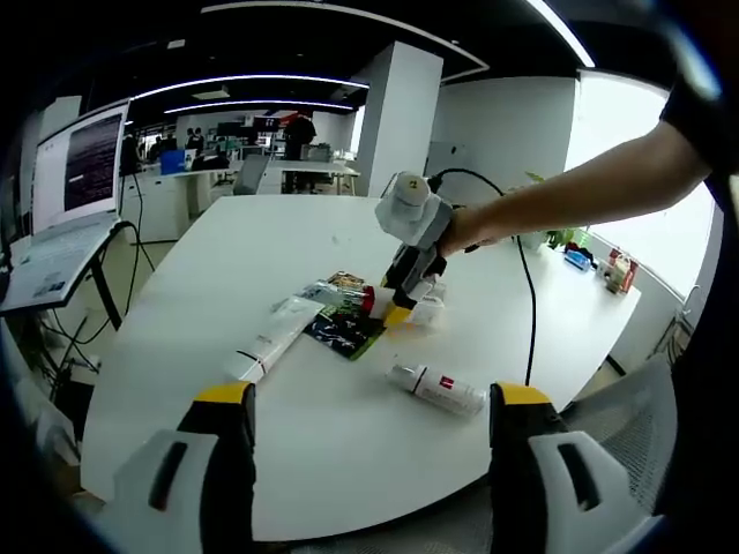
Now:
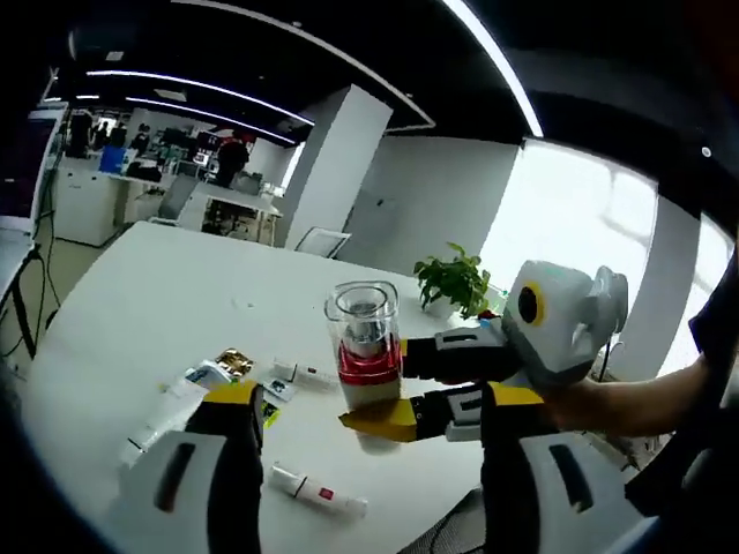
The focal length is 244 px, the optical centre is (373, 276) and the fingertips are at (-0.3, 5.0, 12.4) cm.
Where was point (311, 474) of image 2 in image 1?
[427, 369]
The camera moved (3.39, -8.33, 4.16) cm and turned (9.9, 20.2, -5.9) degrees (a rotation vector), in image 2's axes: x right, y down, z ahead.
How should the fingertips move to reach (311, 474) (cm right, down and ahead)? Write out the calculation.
Match in image 1: (427, 369)
Lens distortion: too large to triangulate
Depth by eye ≈ 23.0 cm
Right of the camera ≈ -8.1 cm
Down from the camera ≈ 25.7 cm
Offset = (right, down, depth) − fingertips = (-8.1, 25.7, 23.0) − (-0.3, 5.0, 12.4) = (-7.8, 20.7, 10.6) cm
Between the fingers? no
